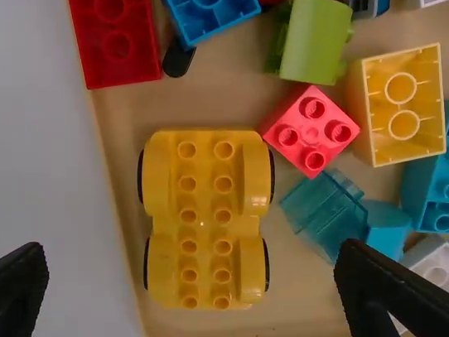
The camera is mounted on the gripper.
1. State the gripper-frame displacement from the fingertips to the coral block seen at (x=310, y=131). A rough figure will do.
right: 54 mm / up: 12 mm / forward: 64 mm
2. Does the hand have to go higher or lower in its camera image to point at the yellow block seen at (x=372, y=118)?
up
3. The yellow block seen at (x=372, y=118) — depth? A rough figure will do.
148 mm
4. Determine whether the yellow block seen at (x=372, y=118) is positioned to the right of the gripper in the frame.
yes
